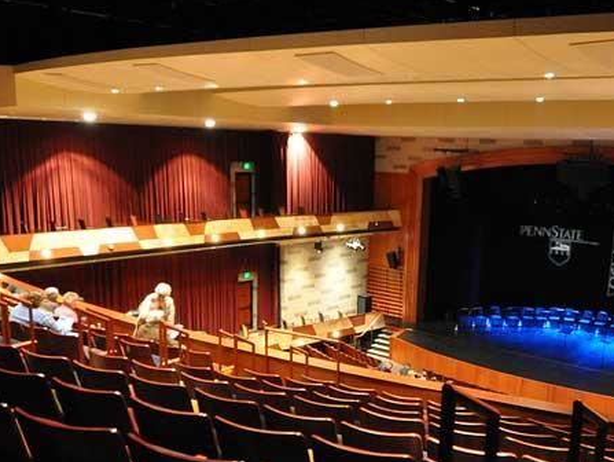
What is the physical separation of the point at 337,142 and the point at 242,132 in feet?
8.65

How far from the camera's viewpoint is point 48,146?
12114 mm

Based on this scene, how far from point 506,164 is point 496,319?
3853 millimetres

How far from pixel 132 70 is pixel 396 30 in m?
3.43

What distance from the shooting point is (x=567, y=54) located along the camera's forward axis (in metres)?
5.33

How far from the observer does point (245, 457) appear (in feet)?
9.33

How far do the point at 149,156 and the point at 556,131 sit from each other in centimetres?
761

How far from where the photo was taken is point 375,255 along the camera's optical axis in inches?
713

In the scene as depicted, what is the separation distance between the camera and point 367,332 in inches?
679

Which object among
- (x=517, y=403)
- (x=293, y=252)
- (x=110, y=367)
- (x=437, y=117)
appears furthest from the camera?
(x=293, y=252)

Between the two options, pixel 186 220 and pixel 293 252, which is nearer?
pixel 186 220

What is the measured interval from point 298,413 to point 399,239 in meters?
13.6

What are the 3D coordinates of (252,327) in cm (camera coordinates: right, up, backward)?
(-128, -227, -1587)

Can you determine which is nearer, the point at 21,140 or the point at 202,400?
the point at 202,400

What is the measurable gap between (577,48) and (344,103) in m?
7.31

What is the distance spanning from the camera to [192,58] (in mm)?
6743

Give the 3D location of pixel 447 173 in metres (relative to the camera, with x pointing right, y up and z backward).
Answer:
(3.34, 1.35, -16.19)

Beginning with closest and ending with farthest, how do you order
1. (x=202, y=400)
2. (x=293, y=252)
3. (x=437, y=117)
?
(x=202, y=400) → (x=437, y=117) → (x=293, y=252)

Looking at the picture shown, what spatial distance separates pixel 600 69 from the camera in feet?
19.1

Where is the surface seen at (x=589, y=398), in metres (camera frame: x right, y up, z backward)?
(4.69, -2.76, -10.95)

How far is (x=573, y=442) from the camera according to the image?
234 centimetres

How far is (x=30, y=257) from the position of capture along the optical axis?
36.6 feet

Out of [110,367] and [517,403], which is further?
[517,403]
